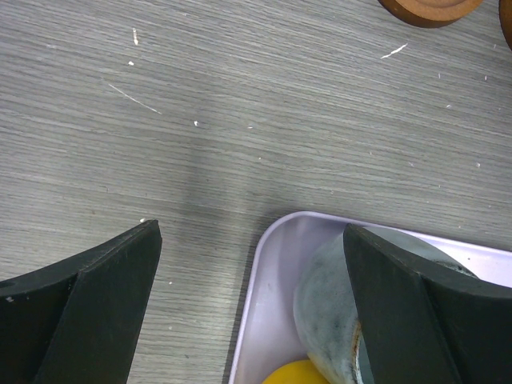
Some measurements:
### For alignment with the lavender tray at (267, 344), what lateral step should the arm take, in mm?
Right 10 millimeters

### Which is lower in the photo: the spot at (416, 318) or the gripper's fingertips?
The spot at (416, 318)

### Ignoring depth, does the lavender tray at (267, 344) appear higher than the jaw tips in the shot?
No

